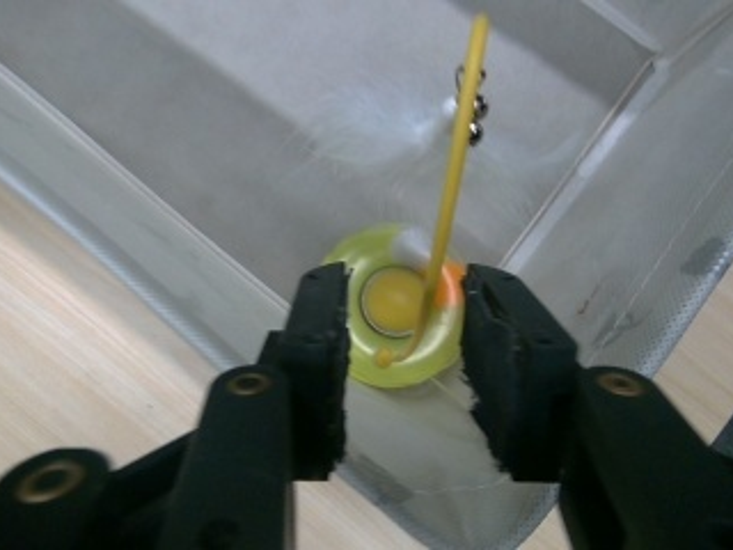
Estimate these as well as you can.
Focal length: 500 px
A straight line from the surface at (209, 340) to the surface at (633, 413) would be 83 mm long.
In this image, the surface at (278, 264) is behind the surface at (209, 340) by roughly 206 mm.
The surface at (5, 198) is at a depth of 331 mm.
For the surface at (633, 413) versus the surface at (69, 427), the deeper object is the surface at (69, 427).
